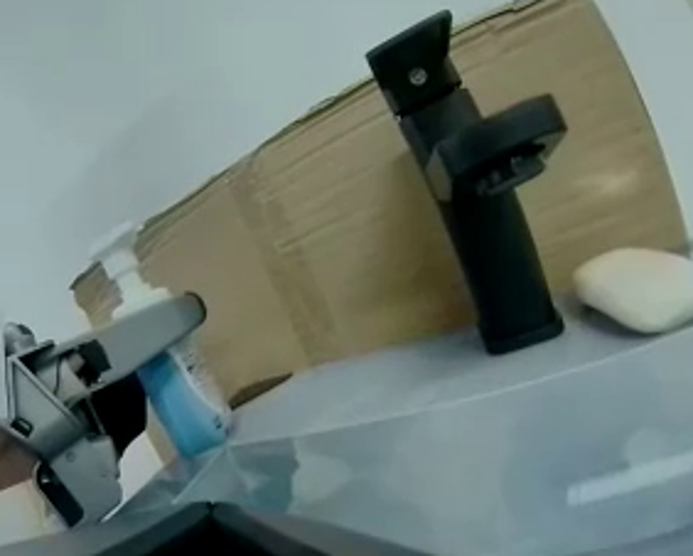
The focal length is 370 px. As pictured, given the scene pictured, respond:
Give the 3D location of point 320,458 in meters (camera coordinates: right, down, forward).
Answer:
(-0.012, 0.112, 0.218)

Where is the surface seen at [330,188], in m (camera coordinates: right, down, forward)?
(-0.011, -0.073, 0.307)

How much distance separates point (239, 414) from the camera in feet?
0.946

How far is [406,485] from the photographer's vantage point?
20.9 cm

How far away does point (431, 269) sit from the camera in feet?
0.989

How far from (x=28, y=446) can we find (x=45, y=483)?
35 millimetres

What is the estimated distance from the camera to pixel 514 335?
22.1 centimetres

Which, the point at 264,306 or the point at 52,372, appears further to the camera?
the point at 264,306

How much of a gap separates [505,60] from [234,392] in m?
0.378

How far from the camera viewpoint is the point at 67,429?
0.142m

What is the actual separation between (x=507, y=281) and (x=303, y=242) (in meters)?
0.167

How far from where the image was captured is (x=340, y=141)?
0.298 meters

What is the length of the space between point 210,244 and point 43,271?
34.9cm

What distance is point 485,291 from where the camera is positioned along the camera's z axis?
0.222m

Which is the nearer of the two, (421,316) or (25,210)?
(421,316)

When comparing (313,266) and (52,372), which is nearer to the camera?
(52,372)

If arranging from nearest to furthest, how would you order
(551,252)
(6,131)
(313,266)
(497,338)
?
(497,338) < (551,252) < (313,266) < (6,131)

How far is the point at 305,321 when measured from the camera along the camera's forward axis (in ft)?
1.097

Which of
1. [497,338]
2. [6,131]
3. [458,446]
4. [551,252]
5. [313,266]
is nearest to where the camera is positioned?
[458,446]

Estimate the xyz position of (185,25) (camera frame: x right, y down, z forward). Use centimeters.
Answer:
(-14.8, -27.3, 33.5)

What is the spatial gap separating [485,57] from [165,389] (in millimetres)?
323

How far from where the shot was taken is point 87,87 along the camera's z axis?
371 mm

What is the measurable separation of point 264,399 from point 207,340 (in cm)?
10.5
